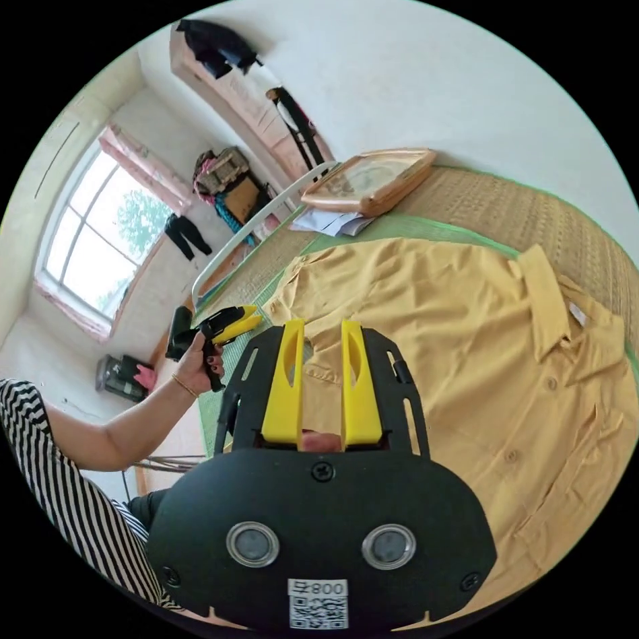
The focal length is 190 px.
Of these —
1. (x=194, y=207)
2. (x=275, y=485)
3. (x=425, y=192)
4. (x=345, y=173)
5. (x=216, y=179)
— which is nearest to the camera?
(x=275, y=485)

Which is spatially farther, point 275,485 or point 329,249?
point 329,249

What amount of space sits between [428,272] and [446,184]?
0.378 metres

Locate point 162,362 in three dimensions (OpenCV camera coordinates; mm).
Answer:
(-3076, 809, 2871)

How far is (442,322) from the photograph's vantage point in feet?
0.864

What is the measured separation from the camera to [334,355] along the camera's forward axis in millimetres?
333

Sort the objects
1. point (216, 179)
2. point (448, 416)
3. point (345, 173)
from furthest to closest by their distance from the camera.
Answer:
point (216, 179)
point (345, 173)
point (448, 416)

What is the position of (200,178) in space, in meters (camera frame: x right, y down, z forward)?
(-1.301, -1.544, 1.467)

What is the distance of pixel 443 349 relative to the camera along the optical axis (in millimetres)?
244

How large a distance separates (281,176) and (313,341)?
206.4 centimetres

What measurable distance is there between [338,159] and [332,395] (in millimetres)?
1126

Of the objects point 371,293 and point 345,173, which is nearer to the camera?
point 371,293

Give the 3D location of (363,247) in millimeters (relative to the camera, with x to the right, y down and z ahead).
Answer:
(108, -180, 443)

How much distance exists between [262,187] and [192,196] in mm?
1130

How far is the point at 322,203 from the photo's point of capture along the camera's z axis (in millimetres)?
574

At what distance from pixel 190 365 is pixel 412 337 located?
390mm

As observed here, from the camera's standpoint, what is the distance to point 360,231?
49.7cm

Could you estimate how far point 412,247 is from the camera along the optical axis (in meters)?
0.346

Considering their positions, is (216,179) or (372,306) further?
(216,179)

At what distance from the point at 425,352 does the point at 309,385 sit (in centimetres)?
21.4

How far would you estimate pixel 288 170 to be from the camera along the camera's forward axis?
151.1 cm

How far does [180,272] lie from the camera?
265.4 cm

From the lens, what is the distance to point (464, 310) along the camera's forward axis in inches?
9.86
